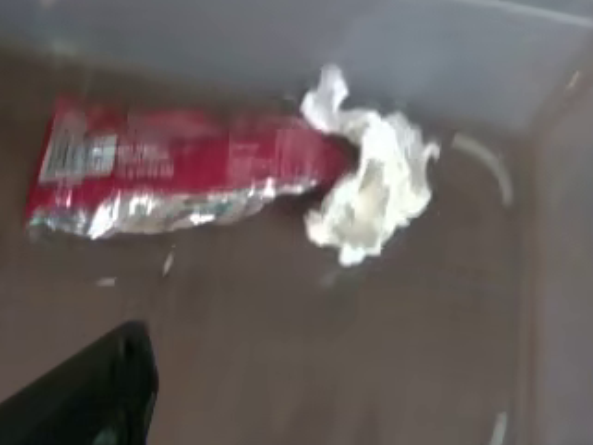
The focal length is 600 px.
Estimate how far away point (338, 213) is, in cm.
24.4
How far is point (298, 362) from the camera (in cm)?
23.4
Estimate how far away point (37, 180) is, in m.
0.233
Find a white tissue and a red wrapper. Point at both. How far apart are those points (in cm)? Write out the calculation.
White tissue: pixel (372, 181), depth ≈ 24.5 cm
Red wrapper: pixel (169, 165), depth ≈ 23.9 cm
Offset across the image ≈ 8.1 cm
Depth offset = 24.5 - 23.9 = 0.6 cm
Straight-line distance = √(offset across the image² + depth offset²) = √(8.1² + 0.6²) = 8.1 cm
